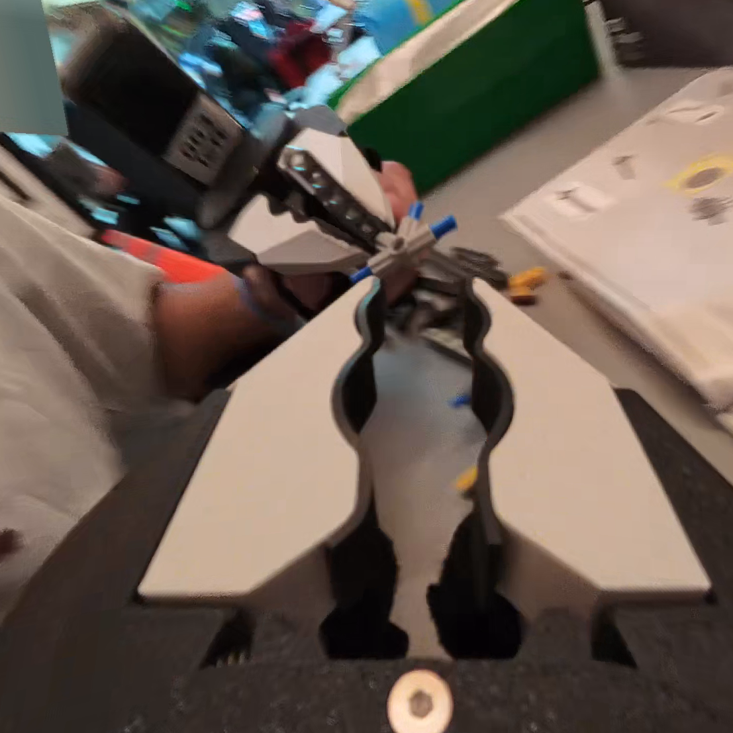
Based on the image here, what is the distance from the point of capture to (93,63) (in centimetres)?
23.8

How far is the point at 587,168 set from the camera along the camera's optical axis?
15.13 inches

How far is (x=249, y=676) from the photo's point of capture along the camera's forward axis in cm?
5.5

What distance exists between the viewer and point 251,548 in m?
0.071

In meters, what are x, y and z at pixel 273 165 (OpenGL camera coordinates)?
(-0.044, 0.100, -0.267)

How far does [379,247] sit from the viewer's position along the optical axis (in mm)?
181

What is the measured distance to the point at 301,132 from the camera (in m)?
0.261

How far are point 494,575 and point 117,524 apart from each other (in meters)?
0.051

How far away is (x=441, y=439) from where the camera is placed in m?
0.298

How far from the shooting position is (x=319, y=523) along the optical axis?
7.3cm

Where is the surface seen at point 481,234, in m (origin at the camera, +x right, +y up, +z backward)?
(0.096, 0.107, -0.420)

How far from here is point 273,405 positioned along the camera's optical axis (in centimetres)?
9.4

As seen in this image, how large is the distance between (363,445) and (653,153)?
28.1 centimetres

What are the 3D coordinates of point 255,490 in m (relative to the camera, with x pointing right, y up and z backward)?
(-0.015, -0.017, -0.079)
